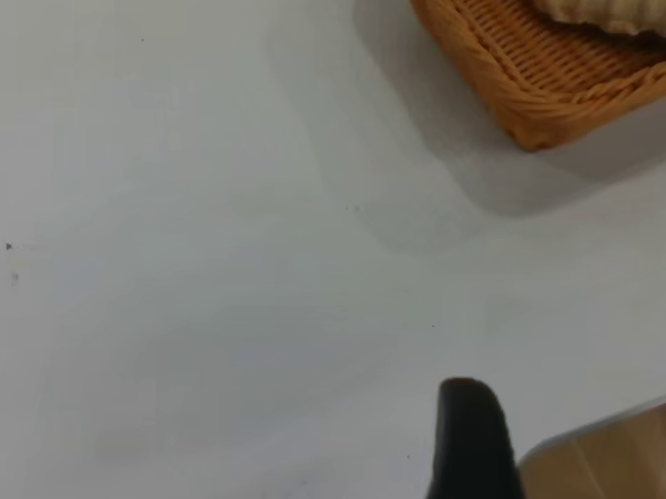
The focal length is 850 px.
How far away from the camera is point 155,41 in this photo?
55.5cm

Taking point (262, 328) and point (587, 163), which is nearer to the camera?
point (262, 328)

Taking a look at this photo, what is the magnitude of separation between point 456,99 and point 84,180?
231 millimetres

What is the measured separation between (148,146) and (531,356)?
0.839 feet

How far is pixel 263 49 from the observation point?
549 mm

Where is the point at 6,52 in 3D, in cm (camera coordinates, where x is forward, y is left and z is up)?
(55.3, 21.1, 12.8)

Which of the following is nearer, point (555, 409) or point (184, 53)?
point (555, 409)

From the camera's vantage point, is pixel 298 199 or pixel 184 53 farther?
pixel 184 53

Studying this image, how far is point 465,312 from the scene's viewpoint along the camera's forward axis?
1.502 ft

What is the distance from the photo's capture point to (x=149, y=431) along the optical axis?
0.43 meters

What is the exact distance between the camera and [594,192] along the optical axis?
492 mm

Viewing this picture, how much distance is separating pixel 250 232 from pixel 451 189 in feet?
0.39

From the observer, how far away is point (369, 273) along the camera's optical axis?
47.1cm

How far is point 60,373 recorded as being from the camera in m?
0.45

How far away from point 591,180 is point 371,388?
18.1 centimetres

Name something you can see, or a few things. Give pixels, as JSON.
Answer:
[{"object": "basket", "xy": [530, 82]}]

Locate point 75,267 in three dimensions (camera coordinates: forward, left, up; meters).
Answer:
(0.478, 0.144, -0.010)

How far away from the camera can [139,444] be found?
1.413ft
